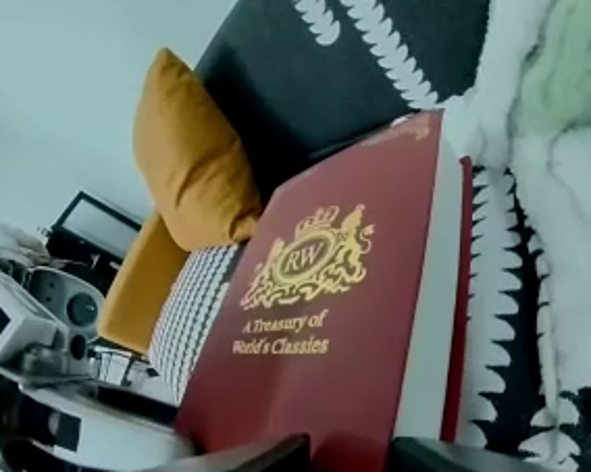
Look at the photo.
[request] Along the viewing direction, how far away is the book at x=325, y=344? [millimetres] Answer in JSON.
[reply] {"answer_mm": 124}
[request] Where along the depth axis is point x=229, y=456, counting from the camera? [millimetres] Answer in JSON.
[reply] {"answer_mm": 78}
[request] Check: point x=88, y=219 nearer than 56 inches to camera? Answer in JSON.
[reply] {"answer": false}
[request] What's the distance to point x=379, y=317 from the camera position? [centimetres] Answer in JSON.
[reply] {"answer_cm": 11.4}
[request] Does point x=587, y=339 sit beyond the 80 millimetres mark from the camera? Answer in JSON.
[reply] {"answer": true}
